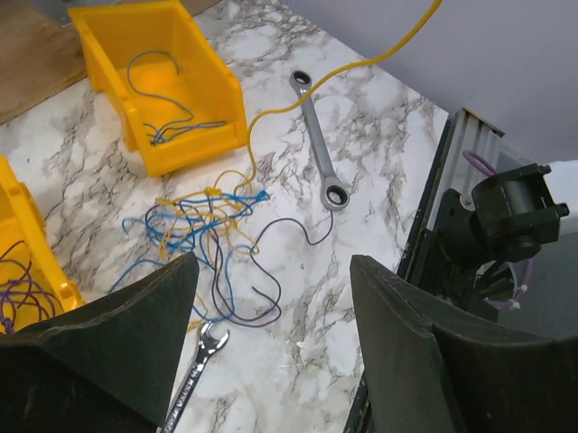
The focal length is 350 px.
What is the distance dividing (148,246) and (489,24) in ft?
1.87

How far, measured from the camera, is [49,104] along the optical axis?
14.97 inches

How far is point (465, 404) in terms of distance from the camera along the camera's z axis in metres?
0.05

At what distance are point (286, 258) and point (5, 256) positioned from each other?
256 millimetres

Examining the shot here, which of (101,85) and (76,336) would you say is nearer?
(76,336)

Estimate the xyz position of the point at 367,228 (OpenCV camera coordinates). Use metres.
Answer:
(0.096, 0.010, 0.448)

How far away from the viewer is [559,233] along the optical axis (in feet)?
1.13

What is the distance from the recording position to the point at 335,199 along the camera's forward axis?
1.477 ft

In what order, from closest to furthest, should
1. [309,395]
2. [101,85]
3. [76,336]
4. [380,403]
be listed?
[76,336] < [380,403] < [309,395] < [101,85]

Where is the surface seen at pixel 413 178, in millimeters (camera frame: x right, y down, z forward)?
(178, -63, 518)

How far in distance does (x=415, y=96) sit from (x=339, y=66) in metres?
0.15

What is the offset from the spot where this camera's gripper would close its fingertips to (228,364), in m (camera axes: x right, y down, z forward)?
(-0.051, 0.114, 0.175)

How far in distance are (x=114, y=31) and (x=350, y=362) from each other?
43.6cm

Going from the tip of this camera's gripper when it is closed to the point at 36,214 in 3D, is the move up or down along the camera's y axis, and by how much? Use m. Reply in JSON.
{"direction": "up", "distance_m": 0.024}

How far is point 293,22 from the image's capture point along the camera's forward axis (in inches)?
23.35

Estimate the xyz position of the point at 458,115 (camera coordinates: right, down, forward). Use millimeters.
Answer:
(300, -189, 631)

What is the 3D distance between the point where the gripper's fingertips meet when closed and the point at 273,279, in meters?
0.23

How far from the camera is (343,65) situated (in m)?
0.59

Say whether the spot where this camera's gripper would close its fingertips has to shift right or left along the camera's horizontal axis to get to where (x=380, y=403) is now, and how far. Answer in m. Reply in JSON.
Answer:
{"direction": "right", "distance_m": 0.030}

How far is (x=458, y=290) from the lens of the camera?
44.0 centimetres

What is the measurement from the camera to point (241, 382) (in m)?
0.32

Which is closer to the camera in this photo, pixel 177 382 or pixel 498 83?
pixel 177 382

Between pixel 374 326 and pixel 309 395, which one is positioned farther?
pixel 309 395

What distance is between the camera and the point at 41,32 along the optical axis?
0.40m

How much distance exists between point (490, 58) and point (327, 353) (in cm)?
52.3

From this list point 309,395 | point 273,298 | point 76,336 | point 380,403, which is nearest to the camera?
point 76,336

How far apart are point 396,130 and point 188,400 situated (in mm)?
465
